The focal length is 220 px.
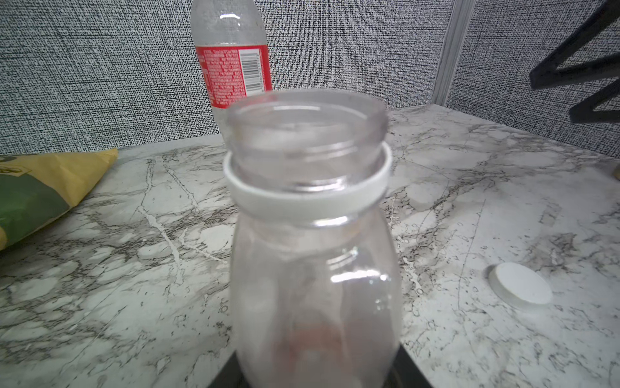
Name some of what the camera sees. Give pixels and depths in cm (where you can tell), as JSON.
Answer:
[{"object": "short pink-tinted bottle", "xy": [315, 268]}, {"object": "white cap", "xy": [520, 289], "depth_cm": 17.5}]

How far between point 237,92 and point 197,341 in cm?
19.1

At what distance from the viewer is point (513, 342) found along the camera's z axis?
0.509 feet

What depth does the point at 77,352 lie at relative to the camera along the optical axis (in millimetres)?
149

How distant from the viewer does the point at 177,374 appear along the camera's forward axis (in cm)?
14.0

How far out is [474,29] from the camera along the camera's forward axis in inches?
23.49

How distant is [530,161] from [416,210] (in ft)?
0.920

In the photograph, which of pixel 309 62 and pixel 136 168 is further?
pixel 309 62

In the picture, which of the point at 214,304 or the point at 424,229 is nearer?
the point at 214,304

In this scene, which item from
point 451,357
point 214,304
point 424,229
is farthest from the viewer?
point 424,229

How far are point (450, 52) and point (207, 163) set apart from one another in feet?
2.456

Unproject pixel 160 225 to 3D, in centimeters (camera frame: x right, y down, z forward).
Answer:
(-17.8, 3.0, 24.7)

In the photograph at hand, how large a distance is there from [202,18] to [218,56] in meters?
0.028

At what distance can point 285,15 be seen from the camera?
48.0cm

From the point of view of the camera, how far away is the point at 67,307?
0.173 m

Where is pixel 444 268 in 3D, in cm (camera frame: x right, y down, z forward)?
(12.0, 6.3, 20.4)

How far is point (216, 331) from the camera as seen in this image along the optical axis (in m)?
0.160

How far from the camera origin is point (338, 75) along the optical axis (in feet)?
1.916
